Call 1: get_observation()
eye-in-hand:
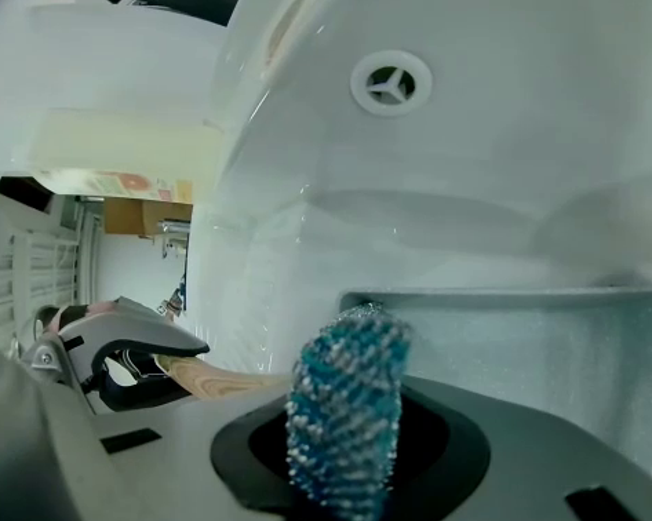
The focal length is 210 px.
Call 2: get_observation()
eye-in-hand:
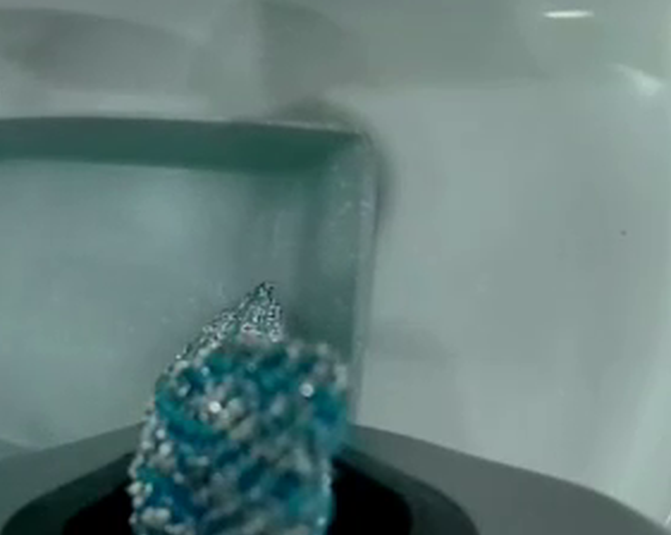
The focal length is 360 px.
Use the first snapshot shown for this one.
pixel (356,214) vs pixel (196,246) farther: pixel (196,246)
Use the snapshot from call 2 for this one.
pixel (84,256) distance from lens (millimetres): 142
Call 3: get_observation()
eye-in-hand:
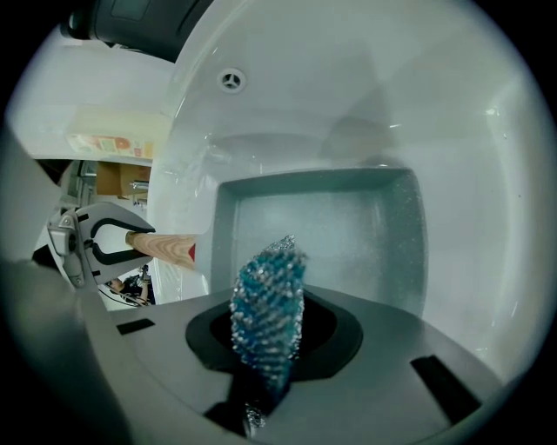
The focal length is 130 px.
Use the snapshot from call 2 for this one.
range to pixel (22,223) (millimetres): 134
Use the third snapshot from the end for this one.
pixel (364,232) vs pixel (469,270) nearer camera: pixel (469,270)
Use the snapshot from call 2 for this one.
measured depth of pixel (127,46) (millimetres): 143
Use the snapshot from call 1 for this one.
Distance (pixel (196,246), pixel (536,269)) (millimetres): 397
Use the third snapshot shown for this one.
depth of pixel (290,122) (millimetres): 131
